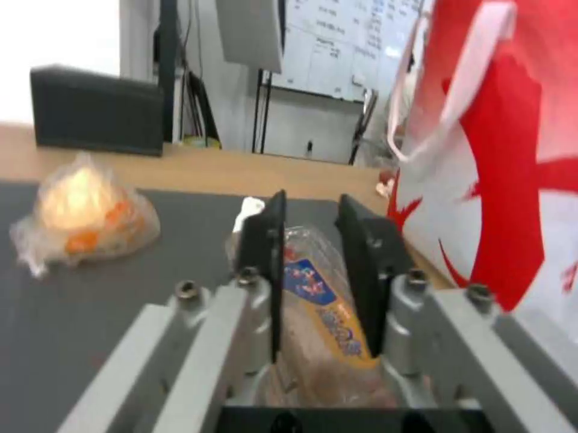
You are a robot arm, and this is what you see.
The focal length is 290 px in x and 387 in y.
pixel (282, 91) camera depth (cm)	293.9
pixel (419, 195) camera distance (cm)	39.0
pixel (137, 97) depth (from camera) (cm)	51.9
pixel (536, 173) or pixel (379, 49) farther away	pixel (379, 49)
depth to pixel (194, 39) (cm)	252.6
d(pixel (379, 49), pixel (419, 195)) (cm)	297.7
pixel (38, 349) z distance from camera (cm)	19.3
